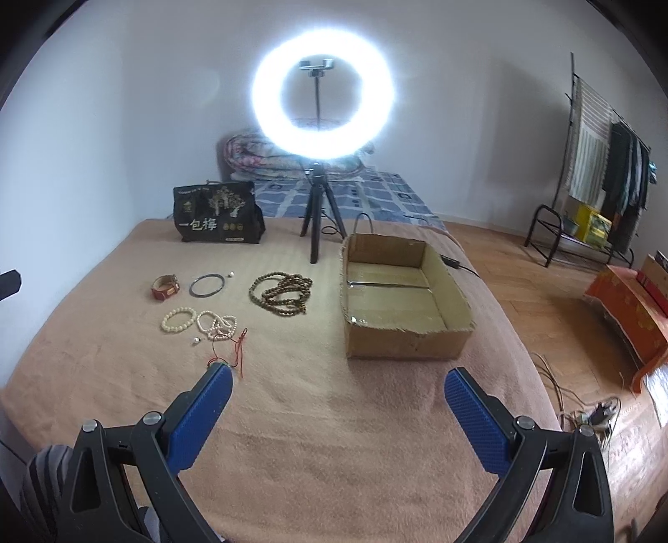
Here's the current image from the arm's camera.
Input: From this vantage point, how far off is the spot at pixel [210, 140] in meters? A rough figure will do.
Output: The camera is separated from the spot at pixel [210, 140] by 1.0 metres.
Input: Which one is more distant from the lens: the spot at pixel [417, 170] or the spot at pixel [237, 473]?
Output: Between the spot at pixel [237, 473] and the spot at pixel [417, 170], the one that lies farther from the camera is the spot at pixel [417, 170].
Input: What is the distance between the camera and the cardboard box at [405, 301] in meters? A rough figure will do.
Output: The distance between the lens and the cardboard box at [405, 301] is 0.4 metres.
